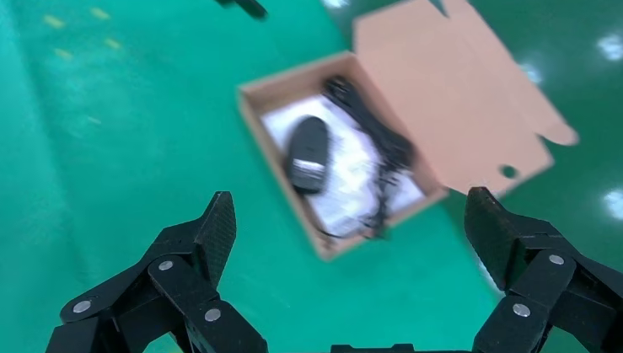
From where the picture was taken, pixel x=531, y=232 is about 11.1 centimetres away.
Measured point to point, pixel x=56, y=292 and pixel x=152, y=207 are 12.5 centimetres apart.
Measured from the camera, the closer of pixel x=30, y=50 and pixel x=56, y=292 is pixel x=56, y=292.
